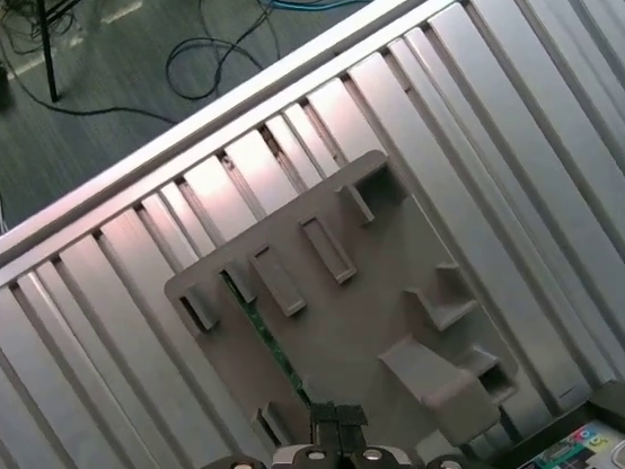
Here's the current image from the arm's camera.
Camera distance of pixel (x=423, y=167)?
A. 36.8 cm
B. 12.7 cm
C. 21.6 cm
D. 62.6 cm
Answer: A
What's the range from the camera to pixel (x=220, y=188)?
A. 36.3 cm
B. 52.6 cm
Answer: A
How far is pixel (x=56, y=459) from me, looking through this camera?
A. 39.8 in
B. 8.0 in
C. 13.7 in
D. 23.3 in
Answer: C
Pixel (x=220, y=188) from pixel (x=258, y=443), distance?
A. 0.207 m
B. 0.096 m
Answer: A
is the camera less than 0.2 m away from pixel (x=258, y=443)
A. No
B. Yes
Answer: A
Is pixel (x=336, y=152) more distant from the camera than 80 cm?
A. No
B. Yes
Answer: A
